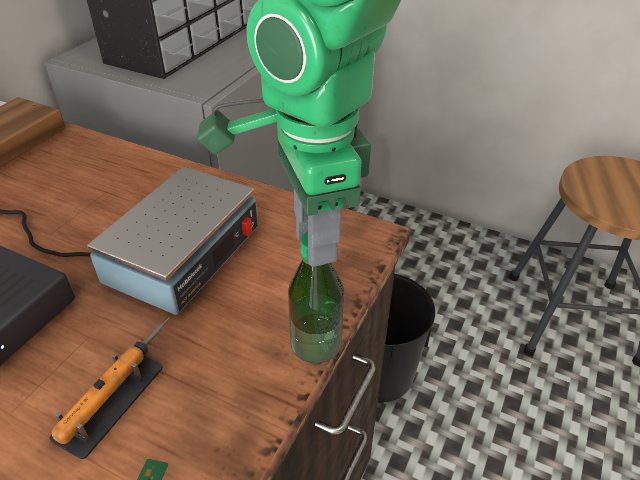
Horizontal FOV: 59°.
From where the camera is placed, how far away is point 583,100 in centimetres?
160.1

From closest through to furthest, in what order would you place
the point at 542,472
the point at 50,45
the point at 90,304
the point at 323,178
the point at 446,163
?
the point at 323,178
the point at 90,304
the point at 50,45
the point at 542,472
the point at 446,163

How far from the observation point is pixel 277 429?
1.972ft

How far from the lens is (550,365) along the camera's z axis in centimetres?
157.0

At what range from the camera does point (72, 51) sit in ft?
3.987

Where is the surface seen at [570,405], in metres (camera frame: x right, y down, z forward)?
(0.660, 0.436, 1.475)

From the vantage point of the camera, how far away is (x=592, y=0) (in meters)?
1.444

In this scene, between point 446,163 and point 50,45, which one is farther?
point 446,163

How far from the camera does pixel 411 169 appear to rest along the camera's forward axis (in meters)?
2.013

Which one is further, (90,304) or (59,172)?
(59,172)

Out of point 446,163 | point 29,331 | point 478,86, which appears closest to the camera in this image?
point 29,331

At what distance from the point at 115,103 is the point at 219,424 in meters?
0.788

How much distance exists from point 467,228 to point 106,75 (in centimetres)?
133.9

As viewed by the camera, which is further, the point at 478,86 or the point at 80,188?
the point at 478,86

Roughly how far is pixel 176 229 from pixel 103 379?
211 mm

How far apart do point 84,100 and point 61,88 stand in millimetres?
62

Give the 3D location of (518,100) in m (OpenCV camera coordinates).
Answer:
(0.598, -0.420, 1.687)

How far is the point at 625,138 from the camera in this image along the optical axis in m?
1.611

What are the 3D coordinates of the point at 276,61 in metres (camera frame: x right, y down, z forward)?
(-0.032, -0.129, 0.406)

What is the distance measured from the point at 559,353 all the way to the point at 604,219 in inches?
18.75

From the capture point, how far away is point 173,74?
1.133m

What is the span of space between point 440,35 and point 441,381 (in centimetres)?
100.9

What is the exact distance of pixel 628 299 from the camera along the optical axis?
1759mm
